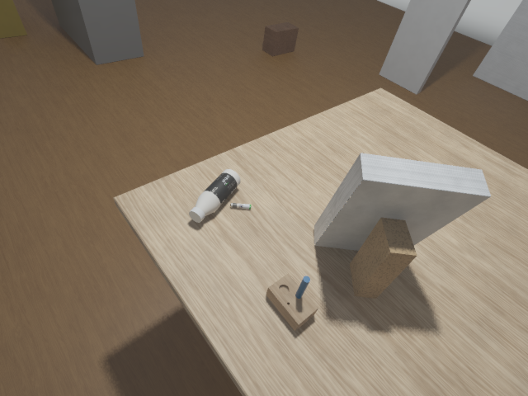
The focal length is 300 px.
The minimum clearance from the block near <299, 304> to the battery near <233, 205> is 17.6 cm.
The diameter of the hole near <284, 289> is 1.8 cm.
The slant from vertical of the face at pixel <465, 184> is 77°.
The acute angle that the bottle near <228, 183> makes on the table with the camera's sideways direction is 62°.
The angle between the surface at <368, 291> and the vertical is 0°.
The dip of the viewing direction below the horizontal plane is 47°.
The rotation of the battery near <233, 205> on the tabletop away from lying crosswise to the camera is 0°.
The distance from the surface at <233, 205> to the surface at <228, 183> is 4.7 cm.
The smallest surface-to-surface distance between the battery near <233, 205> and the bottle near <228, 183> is 1.3 cm.
